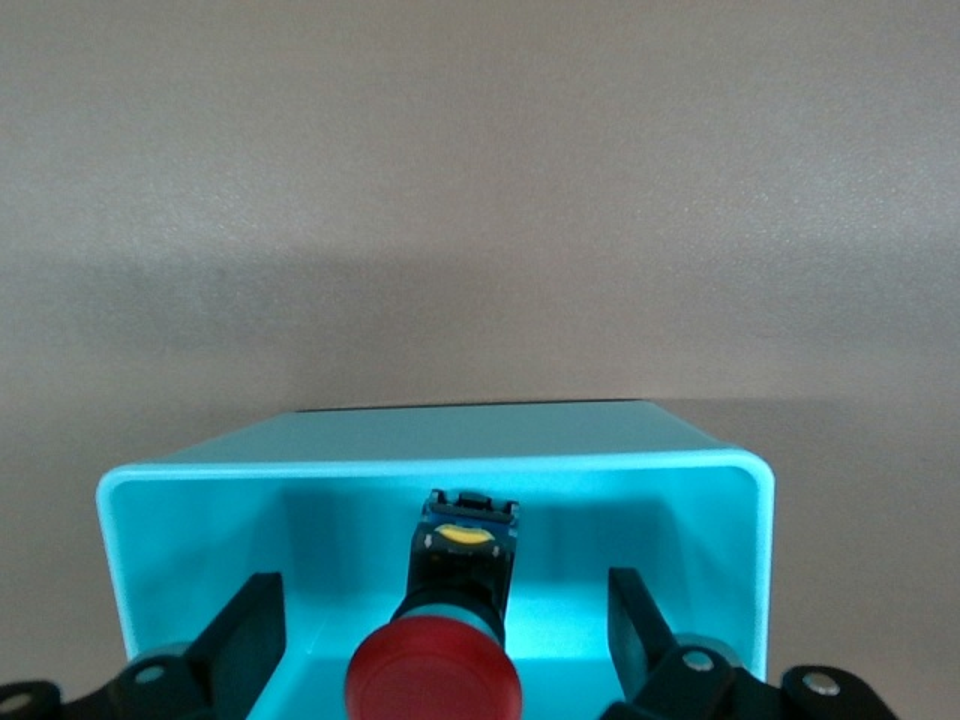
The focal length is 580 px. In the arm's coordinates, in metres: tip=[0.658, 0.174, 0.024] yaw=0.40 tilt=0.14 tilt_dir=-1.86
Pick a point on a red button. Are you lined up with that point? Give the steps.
Red button: at (435, 683)
Going straight down, the gripper lands at: (462, 533)
Error right in the image ≈ 0.005 m, ignoring height (the point only appears left of the landing spot because of the viewpoint)
Error up in the image ≈ 0.010 m, ignoring height (the point only appears below the landing spot because of the viewpoint)
Image right, in the arm's axes = (cos(yaw), sin(yaw)) = (cos(0.40), sin(0.40)) = (0.921, 0.389)
Image up, in the arm's axes = (-sin(yaw), cos(yaw)) = (-0.389, 0.921)
Move = error right * image right + error up * image up = 0.005 * (0.921, 0.389) + 0.010 * (-0.389, 0.921) = (0.001, 0.011) m
Target = tip + move = (0.658, 0.174) + (0.001, 0.011) = (0.659, 0.185) m
Distance to move = sqrt(0.001^2 + 0.011^2) = 0.011 m
Lined up (within 0.02 m)? 0.011 < 0.02, so yes
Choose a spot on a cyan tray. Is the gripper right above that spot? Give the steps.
Cyan tray: at (720, 495)
Going straight down, the gripper lands at: (462, 533)
Error right in the image ≈ 0.068 m
Error up in the image ≈ 0.035 m
Image right, in the arm's axes = (cos(yaw), sin(yaw)) = (cos(0.40), sin(0.40)) = (0.921, 0.389)
Image up, in the arm's axes = (-sin(yaw), cos(yaw)) = (-0.389, 0.921)
Move = error right * image right + error up * image up = 0.068 * (0.921, 0.389) + 0.035 * (-0.389, 0.921) = (0.049, 0.059) m
Target = tip + move = (0.658, 0.174) + (0.049, 0.059) = (0.707, 0.233) m
Distance to move = sqrt(0.049^2 + 0.059^2) = 0.077 m
Lined up (within 0.02 m)? 0.077 >= 0.02, so no
